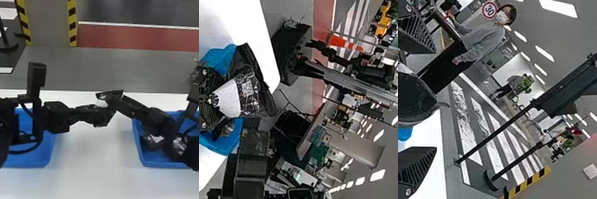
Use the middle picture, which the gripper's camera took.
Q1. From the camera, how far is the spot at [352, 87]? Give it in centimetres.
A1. 192

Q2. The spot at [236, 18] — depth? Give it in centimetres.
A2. 47

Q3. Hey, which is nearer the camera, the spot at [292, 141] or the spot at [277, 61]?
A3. spot at [277, 61]

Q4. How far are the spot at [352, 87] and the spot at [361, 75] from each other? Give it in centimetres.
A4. 15

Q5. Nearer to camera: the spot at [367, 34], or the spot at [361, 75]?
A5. spot at [361, 75]

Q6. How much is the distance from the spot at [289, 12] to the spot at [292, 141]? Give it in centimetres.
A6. 193

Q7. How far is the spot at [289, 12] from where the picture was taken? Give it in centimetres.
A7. 209

